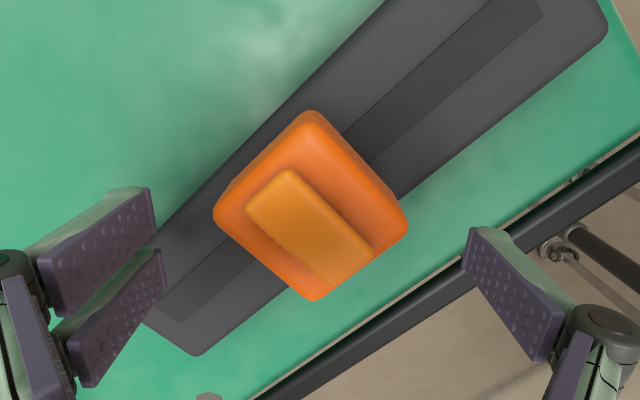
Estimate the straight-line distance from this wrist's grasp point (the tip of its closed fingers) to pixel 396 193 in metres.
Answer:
0.048

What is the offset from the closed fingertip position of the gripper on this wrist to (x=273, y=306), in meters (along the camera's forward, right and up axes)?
(0.074, -0.026, -0.049)

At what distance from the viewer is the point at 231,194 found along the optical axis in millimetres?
114

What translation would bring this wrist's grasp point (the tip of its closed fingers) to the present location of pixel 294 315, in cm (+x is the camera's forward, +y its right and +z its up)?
(7.7, -1.3, -5.6)

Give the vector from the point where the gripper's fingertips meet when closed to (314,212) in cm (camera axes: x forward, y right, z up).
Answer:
(-2.5, 0.1, 1.3)

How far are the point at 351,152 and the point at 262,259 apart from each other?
51 millimetres

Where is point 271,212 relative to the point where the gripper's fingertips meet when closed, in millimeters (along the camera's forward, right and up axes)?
(-25, -13, 13)

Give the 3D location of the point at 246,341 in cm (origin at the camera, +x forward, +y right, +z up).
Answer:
(21.8, -4.8, -9.3)

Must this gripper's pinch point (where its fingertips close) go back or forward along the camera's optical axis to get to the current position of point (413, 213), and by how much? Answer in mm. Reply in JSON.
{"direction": "forward", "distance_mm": 49}

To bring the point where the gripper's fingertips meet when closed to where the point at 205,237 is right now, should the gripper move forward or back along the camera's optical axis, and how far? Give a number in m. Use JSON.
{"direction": "forward", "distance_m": 0.032}

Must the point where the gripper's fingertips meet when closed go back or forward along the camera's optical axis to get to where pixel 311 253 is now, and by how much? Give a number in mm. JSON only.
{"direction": "back", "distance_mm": 19}

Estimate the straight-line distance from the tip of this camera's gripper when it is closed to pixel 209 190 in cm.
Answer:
5.8

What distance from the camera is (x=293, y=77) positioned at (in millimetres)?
153

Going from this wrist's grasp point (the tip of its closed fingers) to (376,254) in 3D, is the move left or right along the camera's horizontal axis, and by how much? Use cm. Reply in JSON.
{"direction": "right", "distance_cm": 2.3}

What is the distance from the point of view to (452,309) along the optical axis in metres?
1.150

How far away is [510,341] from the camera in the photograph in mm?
1210

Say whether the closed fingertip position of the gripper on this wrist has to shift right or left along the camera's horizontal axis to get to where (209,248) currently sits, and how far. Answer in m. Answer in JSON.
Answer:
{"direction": "left", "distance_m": 0.053}

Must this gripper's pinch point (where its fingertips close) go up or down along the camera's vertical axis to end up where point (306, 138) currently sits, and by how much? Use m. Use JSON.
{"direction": "up", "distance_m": 0.036}

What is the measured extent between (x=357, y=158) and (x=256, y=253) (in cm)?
5.1

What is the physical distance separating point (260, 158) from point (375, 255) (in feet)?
0.177
